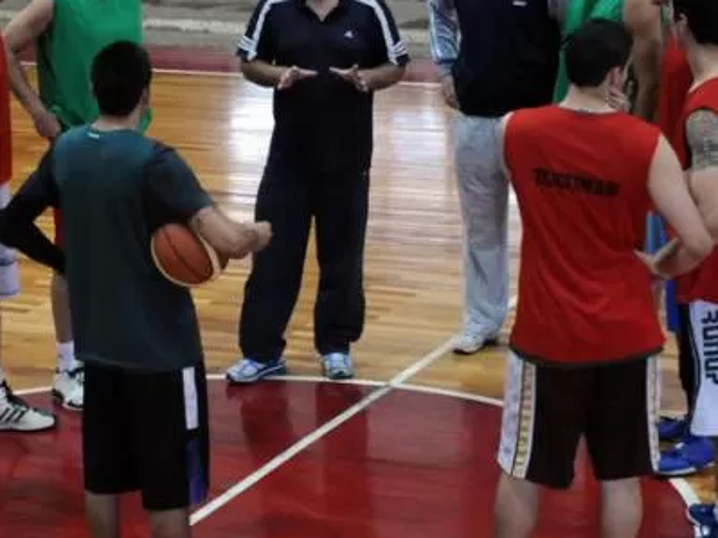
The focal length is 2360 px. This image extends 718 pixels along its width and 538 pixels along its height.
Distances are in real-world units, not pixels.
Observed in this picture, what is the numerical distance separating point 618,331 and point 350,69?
2.65 metres

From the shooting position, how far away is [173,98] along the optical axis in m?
13.9

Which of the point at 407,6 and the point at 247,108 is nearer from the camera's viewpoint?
the point at 247,108

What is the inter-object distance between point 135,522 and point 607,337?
1.97 metres

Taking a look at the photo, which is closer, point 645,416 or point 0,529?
point 645,416

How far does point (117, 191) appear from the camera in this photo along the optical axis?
5.88m

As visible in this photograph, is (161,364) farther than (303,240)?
No

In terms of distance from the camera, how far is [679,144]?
23.1 feet

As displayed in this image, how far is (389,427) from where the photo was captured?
807cm

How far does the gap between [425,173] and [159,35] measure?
4591 millimetres

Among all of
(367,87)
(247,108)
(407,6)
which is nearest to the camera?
(367,87)

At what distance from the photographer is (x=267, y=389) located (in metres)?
8.54

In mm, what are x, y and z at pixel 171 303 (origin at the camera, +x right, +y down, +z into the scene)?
(-477, 87, 6004)

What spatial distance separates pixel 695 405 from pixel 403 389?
2046 millimetres

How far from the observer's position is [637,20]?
746 cm

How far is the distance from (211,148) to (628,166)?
6.85 m

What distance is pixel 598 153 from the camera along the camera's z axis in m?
5.80

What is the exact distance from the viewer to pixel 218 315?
9535 mm

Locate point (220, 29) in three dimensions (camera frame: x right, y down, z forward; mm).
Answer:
(-935, -1614, 15883)

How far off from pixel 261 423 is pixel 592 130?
2.67m

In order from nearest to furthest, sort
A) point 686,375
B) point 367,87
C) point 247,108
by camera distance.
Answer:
point 686,375, point 367,87, point 247,108

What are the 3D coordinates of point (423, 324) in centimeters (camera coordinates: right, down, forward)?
(26, 22, 929)

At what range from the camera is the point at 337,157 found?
8427 millimetres
